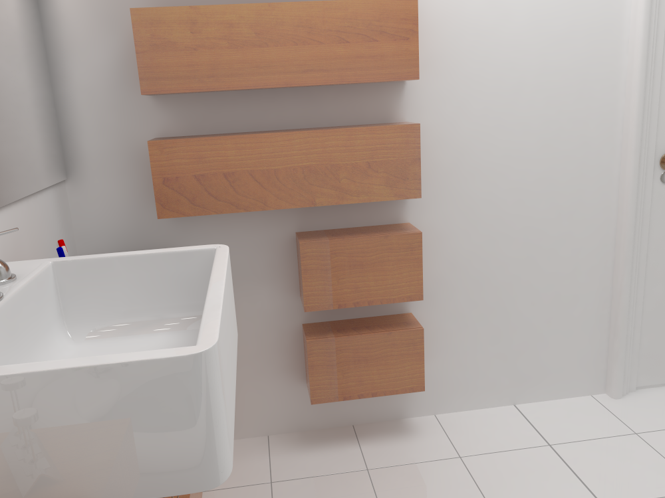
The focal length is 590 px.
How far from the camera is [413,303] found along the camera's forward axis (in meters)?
2.23

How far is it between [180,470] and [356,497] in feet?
3.92

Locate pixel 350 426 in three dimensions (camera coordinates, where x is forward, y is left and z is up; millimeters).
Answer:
(2312, -69, -697)

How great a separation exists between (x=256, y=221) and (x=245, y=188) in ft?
0.72

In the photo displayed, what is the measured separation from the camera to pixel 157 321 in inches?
56.0

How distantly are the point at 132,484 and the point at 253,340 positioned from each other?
4.39 ft

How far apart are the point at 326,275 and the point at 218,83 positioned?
71 centimetres

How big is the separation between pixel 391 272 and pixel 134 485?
4.25 ft

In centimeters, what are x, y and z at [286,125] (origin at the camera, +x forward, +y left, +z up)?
(201, 16, 42)

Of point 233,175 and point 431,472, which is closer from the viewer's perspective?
point 233,175

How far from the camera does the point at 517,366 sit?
2.36 meters

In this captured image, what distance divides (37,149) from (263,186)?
0.66 m

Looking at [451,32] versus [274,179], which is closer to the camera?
[274,179]

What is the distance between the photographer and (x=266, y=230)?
2086 millimetres

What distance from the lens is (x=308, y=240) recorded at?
1977 mm

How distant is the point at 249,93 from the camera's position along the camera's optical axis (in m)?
1.97

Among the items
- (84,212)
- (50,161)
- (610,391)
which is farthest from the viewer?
(610,391)

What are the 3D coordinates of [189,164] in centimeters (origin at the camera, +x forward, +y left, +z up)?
(184, 45, 26)

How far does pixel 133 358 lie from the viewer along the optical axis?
806 mm

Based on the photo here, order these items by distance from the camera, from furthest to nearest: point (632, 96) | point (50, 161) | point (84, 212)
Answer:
point (632, 96)
point (84, 212)
point (50, 161)

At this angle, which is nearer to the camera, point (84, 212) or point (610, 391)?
point (84, 212)

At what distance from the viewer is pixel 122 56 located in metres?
1.89

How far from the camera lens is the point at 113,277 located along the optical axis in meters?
1.39
